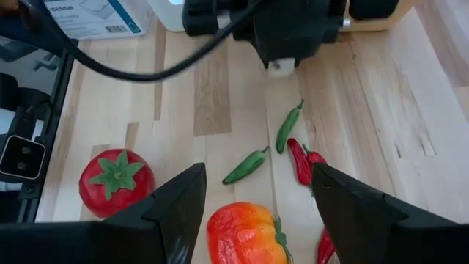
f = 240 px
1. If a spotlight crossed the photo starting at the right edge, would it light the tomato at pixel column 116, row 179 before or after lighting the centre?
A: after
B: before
A
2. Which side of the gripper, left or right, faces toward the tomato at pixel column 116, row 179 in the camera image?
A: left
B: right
A
